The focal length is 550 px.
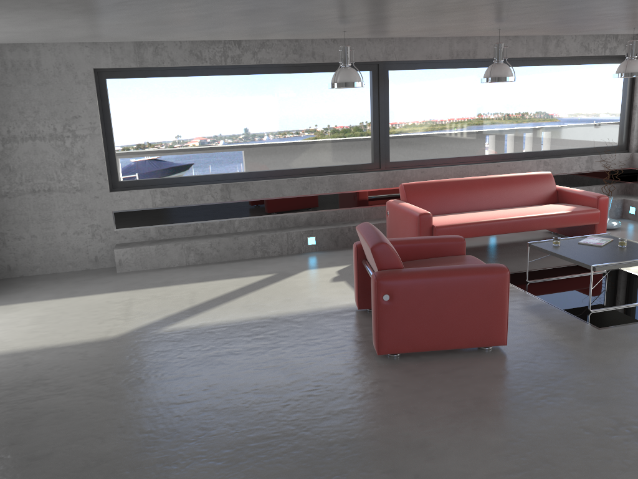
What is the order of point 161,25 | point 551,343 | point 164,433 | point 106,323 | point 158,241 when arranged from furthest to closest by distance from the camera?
point 158,241 → point 106,323 → point 161,25 → point 551,343 → point 164,433

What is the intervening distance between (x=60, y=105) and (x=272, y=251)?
3124 mm

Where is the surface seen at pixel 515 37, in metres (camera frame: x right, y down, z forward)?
(2.80, -2.87, 7.88)

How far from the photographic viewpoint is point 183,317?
527 centimetres

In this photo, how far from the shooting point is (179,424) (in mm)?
3473

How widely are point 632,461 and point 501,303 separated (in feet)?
4.78

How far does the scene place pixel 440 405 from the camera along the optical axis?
140 inches

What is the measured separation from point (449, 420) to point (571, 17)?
4195mm

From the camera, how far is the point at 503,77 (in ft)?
19.9

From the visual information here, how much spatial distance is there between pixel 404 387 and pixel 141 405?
1790mm

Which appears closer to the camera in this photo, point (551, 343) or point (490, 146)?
point (551, 343)

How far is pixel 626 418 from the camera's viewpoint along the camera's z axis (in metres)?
3.32

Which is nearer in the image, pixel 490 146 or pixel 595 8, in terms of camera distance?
pixel 595 8

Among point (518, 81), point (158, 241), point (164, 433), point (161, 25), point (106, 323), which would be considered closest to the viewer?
point (164, 433)

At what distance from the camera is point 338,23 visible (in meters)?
5.12

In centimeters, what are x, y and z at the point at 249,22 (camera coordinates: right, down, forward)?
(-61, -189, 481)

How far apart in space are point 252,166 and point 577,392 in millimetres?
5051

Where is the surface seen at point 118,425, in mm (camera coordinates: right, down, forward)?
(-1272, 1173, 3497)

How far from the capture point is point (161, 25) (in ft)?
15.8

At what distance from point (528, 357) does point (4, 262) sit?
610cm

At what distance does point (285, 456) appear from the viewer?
10.2 ft

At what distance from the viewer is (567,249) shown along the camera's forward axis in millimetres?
5470

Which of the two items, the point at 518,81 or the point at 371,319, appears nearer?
the point at 371,319
